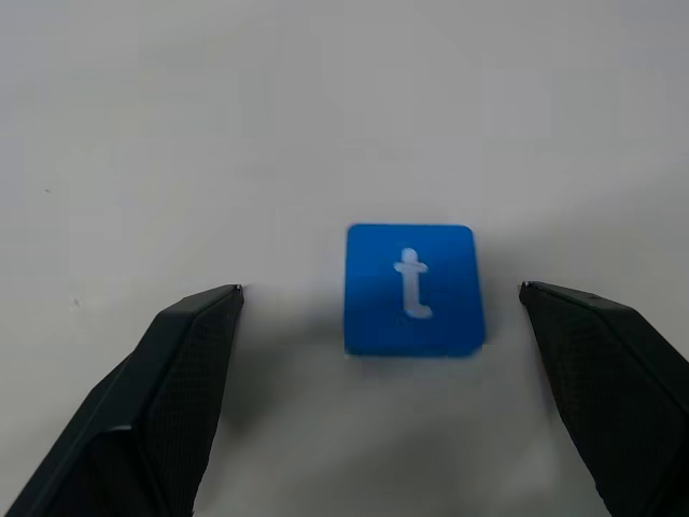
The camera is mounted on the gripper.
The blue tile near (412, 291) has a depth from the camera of 0.104 m.
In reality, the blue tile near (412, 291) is 0.033 m wide.
